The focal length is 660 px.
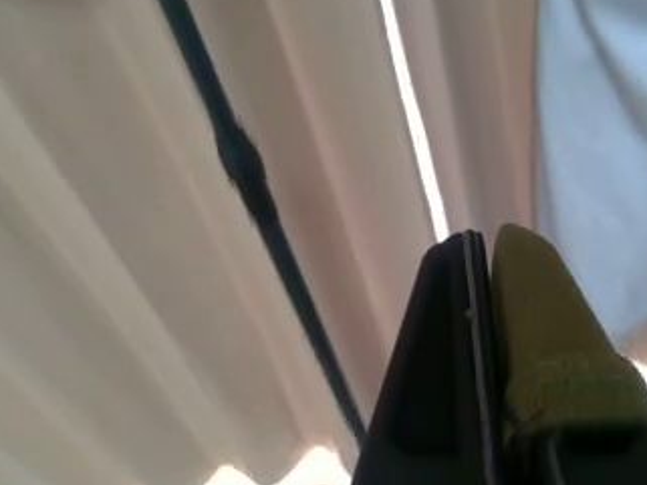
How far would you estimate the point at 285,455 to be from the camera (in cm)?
124.6

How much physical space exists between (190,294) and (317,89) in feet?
1.131

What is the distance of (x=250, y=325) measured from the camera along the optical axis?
1043 mm

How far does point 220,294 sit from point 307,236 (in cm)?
16.6

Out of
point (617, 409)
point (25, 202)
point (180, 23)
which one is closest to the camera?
point (617, 409)

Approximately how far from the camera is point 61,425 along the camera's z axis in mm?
1118

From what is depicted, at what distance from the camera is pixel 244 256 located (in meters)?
0.930

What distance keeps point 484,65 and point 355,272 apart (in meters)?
0.374

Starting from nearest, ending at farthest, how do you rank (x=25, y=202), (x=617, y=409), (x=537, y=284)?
(x=617, y=409), (x=537, y=284), (x=25, y=202)

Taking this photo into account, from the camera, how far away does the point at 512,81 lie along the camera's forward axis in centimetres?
75.6

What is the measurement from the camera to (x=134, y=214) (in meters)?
0.850

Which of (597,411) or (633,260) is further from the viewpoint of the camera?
(633,260)

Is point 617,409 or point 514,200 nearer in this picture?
point 617,409

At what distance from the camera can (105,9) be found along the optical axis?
72.1cm

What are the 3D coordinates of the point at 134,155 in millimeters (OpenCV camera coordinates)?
(-215, -98, 816)

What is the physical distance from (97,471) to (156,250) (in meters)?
0.559

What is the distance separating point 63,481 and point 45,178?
0.688m

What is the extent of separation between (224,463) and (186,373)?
1.081 feet

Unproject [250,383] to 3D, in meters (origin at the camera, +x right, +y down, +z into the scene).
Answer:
(-0.118, 0.231, 1.103)

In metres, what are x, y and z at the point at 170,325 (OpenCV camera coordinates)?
(-0.209, 0.115, 0.955)

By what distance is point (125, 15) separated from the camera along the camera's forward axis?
2.333ft

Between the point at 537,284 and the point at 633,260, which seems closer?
the point at 537,284

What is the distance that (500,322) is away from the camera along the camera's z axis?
3.97 inches
